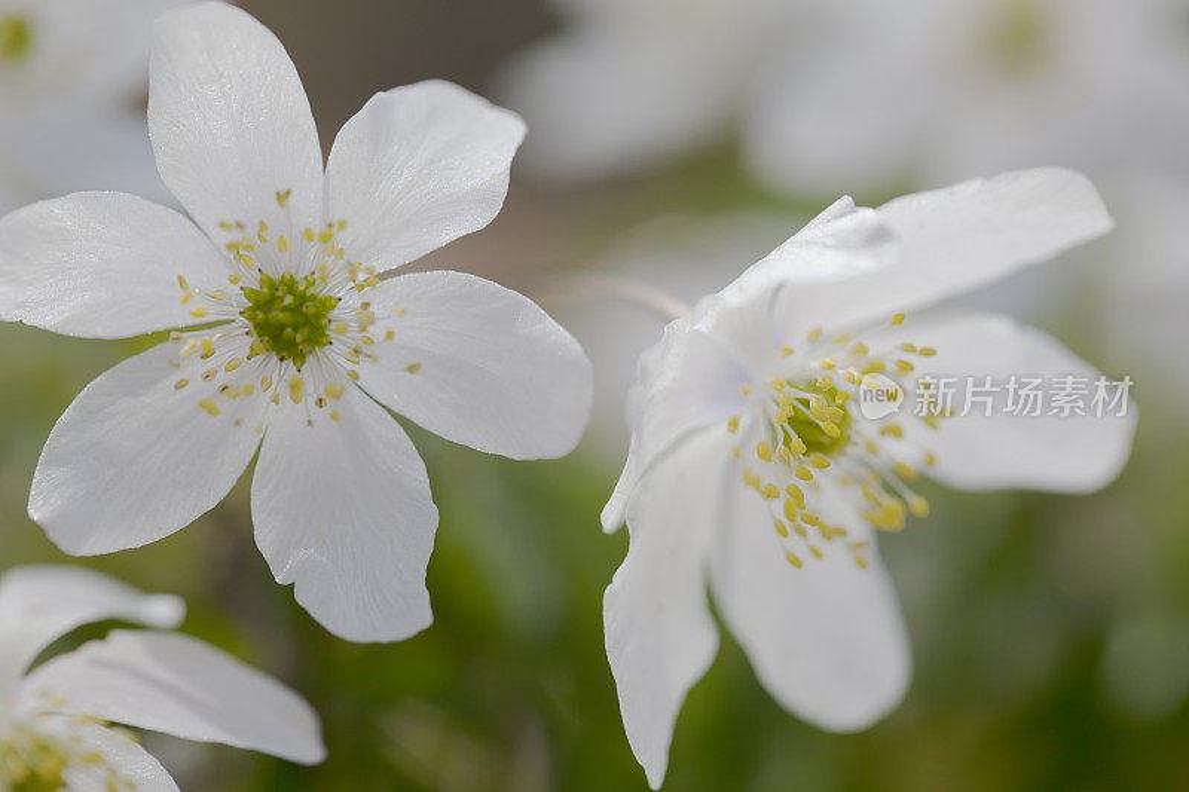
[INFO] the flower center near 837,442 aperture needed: 1.6 cm.
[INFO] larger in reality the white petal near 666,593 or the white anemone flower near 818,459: The white anemone flower.
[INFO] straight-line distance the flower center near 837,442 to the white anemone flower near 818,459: 0.6 cm.
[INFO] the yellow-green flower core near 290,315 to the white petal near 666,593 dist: 2.7 cm.
